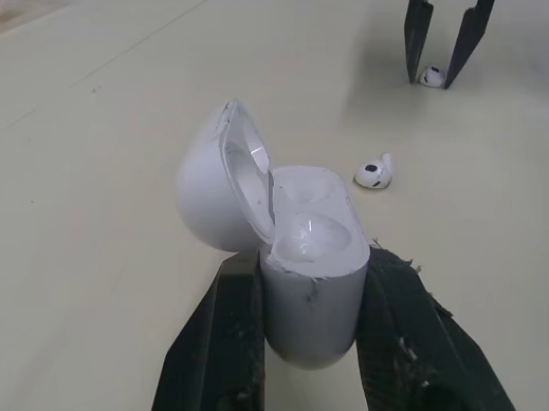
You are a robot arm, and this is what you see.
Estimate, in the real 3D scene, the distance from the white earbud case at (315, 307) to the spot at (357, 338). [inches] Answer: 0.6 in
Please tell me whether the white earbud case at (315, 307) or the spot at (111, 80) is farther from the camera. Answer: the spot at (111, 80)
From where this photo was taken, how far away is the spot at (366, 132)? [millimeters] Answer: 259 mm
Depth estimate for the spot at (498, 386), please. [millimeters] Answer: 60 mm
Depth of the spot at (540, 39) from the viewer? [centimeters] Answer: 35.8 cm
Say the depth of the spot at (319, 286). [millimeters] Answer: 71 mm
